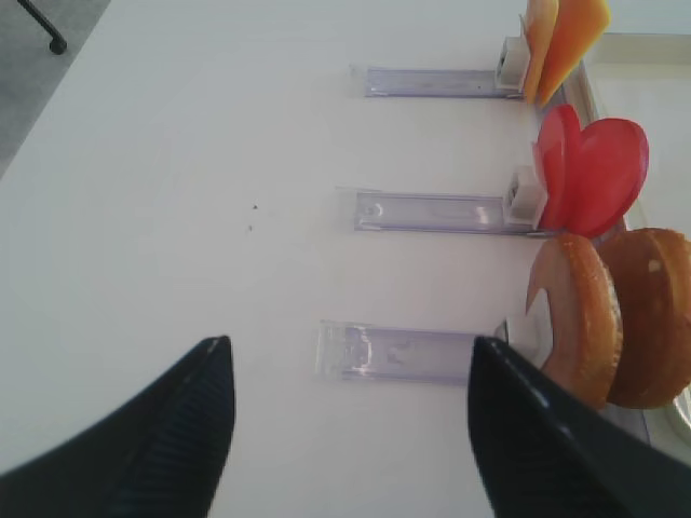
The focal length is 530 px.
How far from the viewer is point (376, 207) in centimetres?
39.8

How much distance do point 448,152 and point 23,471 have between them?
394 millimetres

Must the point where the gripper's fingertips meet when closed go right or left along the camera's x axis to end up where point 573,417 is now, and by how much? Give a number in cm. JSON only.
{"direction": "right", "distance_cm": 3.4}

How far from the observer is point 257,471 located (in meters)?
0.29

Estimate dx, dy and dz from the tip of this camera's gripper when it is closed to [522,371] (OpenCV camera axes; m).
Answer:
(0.031, -0.003, -0.023)

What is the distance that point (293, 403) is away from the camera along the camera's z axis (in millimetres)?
314

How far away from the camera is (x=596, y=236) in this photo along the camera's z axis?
0.34 meters

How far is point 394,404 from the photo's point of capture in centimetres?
31.2

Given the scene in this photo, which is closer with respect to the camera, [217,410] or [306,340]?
[217,410]

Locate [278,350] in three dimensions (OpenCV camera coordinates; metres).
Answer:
(-0.044, 0.073, 0.334)

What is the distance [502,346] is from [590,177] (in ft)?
0.89

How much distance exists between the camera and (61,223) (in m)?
0.40

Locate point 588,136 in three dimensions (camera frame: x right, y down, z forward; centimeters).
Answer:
(16.3, -6.6, 35.8)

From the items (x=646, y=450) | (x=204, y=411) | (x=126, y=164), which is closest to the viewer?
(x=646, y=450)

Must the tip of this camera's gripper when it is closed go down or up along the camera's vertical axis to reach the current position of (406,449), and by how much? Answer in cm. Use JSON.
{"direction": "down", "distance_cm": 9.2}

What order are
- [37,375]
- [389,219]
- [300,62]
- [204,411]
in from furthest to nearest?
[300,62] → [389,219] → [37,375] → [204,411]

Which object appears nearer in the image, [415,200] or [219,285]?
[219,285]

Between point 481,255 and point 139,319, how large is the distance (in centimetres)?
23.5

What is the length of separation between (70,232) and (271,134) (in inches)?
6.78

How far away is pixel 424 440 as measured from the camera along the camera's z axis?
0.30m

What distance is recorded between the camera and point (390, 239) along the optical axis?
381 millimetres

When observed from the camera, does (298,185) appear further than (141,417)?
Yes

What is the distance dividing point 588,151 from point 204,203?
0.28 meters

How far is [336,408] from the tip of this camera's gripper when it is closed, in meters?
0.20

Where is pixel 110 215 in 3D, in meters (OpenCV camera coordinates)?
(-0.179, -0.015, 0.403)

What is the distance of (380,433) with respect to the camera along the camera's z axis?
0.995 ft
